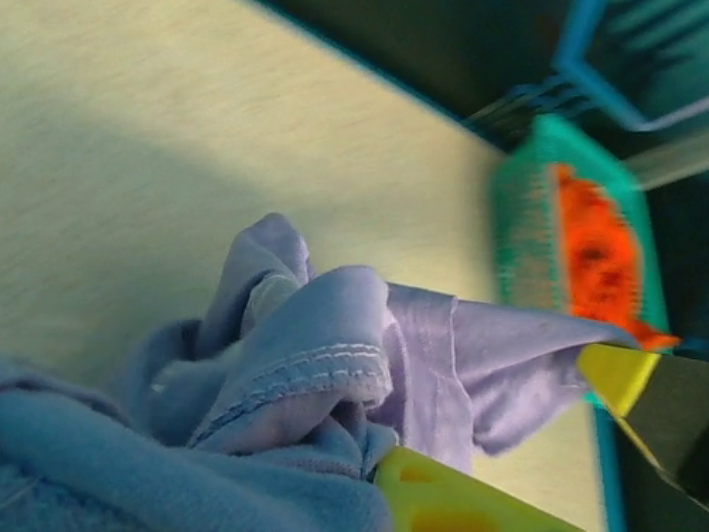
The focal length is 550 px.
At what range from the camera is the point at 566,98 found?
0.718 meters

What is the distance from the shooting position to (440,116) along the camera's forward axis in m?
0.715

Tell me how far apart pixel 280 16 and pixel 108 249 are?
1.052 ft

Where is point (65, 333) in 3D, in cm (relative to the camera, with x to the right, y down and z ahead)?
(-18.8, 4.4, 35.7)

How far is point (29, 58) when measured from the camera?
0.390m

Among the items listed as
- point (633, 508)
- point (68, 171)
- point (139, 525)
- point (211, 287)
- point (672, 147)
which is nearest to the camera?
point (139, 525)

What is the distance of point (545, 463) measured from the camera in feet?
2.177

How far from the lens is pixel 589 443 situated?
0.741 m

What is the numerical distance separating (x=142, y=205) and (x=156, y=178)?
0.087ft

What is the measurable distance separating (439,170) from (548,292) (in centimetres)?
19.7

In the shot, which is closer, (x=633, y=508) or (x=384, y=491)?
(x=384, y=491)

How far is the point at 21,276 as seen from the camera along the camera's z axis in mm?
349

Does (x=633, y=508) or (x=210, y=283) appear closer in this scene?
(x=210, y=283)

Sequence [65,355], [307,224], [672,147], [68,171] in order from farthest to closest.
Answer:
1. [672,147]
2. [307,224]
3. [68,171]
4. [65,355]

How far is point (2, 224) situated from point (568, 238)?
1.956 ft

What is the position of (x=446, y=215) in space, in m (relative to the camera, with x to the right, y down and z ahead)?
(0.111, -0.060, 0.664)

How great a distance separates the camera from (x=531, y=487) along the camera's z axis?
2.076 feet

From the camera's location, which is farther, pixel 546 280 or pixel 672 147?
pixel 672 147

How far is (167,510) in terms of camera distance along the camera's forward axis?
0.190ft

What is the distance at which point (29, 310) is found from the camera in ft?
1.137

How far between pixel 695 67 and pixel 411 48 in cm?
34.7

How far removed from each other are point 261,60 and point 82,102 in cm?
18.7

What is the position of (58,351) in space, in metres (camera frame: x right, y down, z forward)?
(-0.190, 0.055, 0.352)
